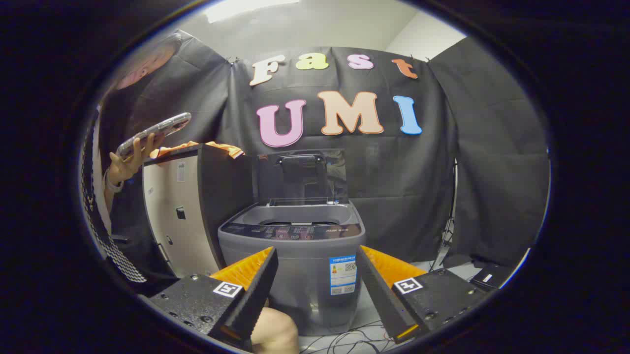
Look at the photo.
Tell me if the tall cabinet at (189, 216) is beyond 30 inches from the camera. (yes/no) no
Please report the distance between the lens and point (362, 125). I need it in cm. 74.7 centimetres
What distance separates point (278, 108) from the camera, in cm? 78.6 centimetres
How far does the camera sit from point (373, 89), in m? 0.730 metres
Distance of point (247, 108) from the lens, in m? 0.814 metres
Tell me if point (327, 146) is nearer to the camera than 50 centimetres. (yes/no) no
